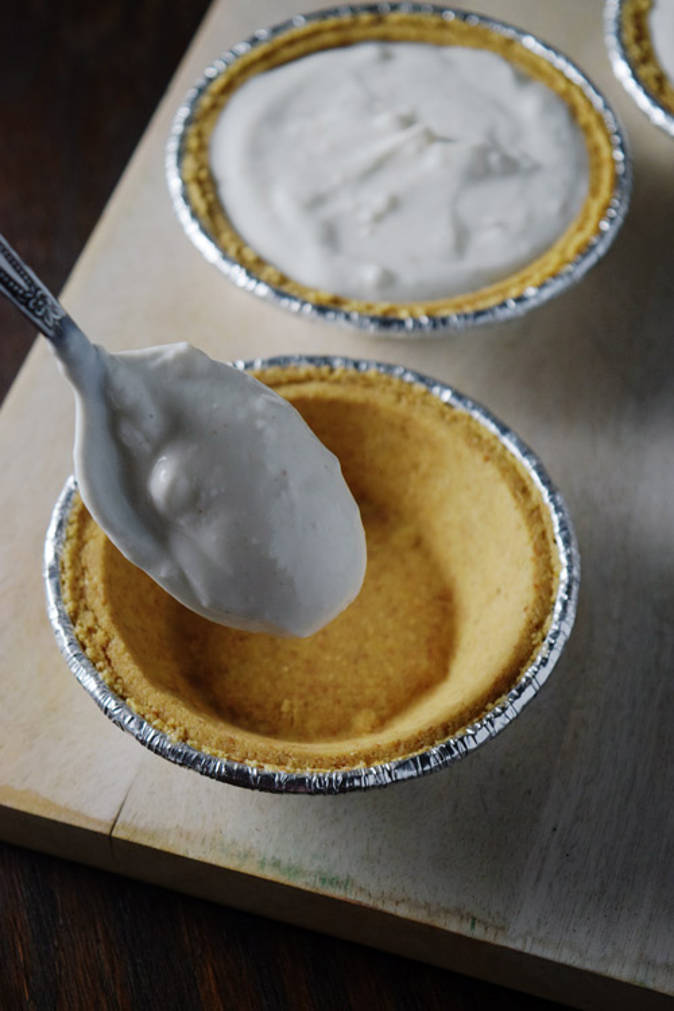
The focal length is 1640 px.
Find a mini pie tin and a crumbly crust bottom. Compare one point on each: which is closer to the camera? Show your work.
Mini pie tin: pixel (360, 773), depth ≈ 27.8 cm
Crumbly crust bottom: pixel (399, 33), depth ≈ 39.3 cm
Compare the depths: 27.8 < 39.3
Closer: mini pie tin
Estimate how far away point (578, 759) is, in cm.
31.0
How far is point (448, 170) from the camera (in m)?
0.363
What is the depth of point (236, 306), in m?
0.363
